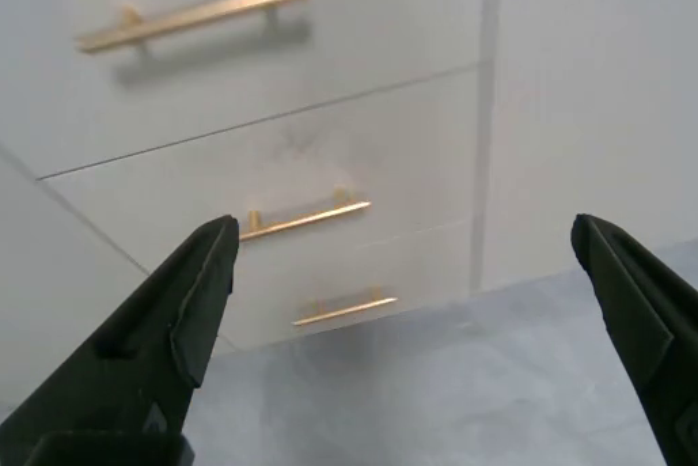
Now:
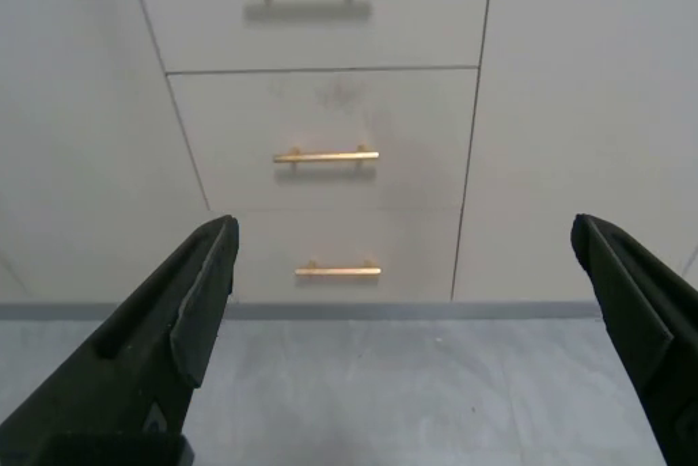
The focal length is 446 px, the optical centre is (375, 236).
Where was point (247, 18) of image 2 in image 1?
[122, 81]
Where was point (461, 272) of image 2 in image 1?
[481, 268]
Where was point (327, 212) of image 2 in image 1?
[315, 260]
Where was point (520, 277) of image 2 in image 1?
[548, 255]
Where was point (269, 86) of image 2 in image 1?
[194, 157]
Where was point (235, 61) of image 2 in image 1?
[134, 141]
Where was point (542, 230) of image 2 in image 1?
[573, 209]
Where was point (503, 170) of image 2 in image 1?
[524, 167]
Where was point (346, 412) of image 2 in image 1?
[389, 442]
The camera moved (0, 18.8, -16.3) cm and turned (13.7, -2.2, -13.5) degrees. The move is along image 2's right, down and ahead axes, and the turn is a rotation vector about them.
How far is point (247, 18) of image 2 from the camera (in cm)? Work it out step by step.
In image 1: (122, 81)
Lens distortion: small
Corrected for the turn = (122, 81) rotated by (-13.7, 2.2, 13.5) degrees = (187, 147)
Disparity in y = 147 - 18 = 129 px
Pixels from centre = 147 - 236 = -89 px
Depth = (focal length * move down - pixels from centre * move ahead) / disparity = (446 * 18.8 - (-89) * (-16.3)) / 129 = (8384.8 - 1450.7) / 129 = 6934.1 / 129 = 53.8 cm
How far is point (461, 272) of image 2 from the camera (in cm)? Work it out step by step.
In image 1: (481, 268)
Lens distortion: small
Corrected for the turn = (481, 268) rotated by (-13.7, 2.2, 13.5) degrees = (481, 407)
Disparity in y = 407 - 272 = 135 px
Pixels from centre = 407 - 236 = 171 px
Depth = (focal length * move down - pixels from centre * move ahead) / disparity = (446 * 18.8 - 171 * (-16.3)) / 135 = (8384.8 - (-2787.3)) / 135 = 11172.1 / 135 = 82.8 cm
